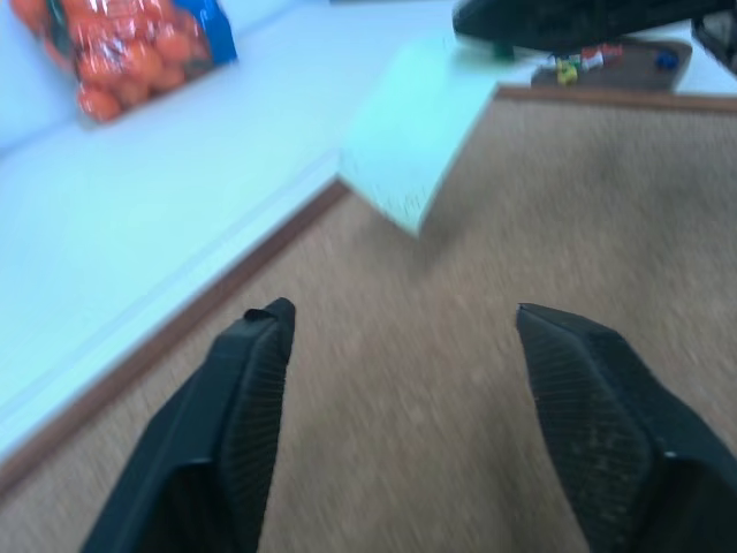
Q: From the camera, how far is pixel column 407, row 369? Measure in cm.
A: 17.1 centimeters
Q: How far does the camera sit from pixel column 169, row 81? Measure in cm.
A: 53.0 centimeters
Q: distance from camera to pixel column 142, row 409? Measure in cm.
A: 18.6 centimeters
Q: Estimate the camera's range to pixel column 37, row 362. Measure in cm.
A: 23.8 centimeters
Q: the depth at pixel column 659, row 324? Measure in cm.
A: 16.1 centimeters
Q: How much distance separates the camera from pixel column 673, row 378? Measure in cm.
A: 14.5 centimeters
